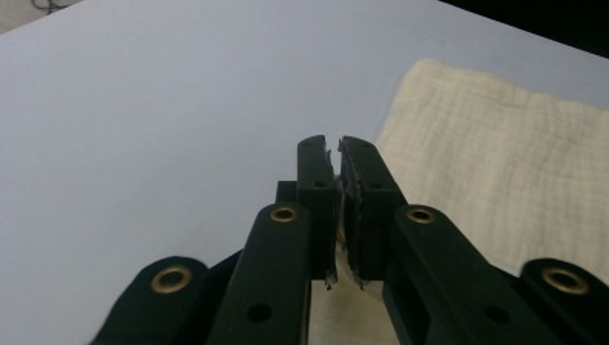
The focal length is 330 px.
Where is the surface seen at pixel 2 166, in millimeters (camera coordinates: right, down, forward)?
(-172, -3, 192)

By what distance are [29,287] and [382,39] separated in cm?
27.1

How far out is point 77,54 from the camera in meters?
0.253

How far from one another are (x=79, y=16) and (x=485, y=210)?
0.342m

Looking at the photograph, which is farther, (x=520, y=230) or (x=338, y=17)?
(x=338, y=17)

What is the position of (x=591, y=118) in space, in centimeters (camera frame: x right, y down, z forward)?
(18.9, -3.5, 21.3)

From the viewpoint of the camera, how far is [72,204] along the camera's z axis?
0.178 m

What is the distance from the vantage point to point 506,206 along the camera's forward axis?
0.575 ft

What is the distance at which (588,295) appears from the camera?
5.5cm

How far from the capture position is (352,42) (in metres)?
0.262

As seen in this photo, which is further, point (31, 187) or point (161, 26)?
point (161, 26)

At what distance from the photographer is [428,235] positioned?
6.9 cm

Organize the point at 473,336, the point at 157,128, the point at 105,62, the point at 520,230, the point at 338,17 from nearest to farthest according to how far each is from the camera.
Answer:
1. the point at 473,336
2. the point at 520,230
3. the point at 157,128
4. the point at 105,62
5. the point at 338,17

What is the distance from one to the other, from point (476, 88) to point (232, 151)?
17.3 cm

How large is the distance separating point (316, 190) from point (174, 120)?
16.1 centimetres

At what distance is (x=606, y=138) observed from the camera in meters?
0.204

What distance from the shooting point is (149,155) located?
197mm

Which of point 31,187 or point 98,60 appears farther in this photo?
point 98,60

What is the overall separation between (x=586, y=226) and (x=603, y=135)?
76 millimetres

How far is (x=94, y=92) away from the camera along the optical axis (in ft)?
0.748

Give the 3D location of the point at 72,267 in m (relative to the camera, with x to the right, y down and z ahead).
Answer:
(-0.109, 0.045, 0.157)

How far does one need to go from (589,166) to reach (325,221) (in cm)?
19.6

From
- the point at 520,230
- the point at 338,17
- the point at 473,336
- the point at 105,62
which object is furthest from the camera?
the point at 338,17
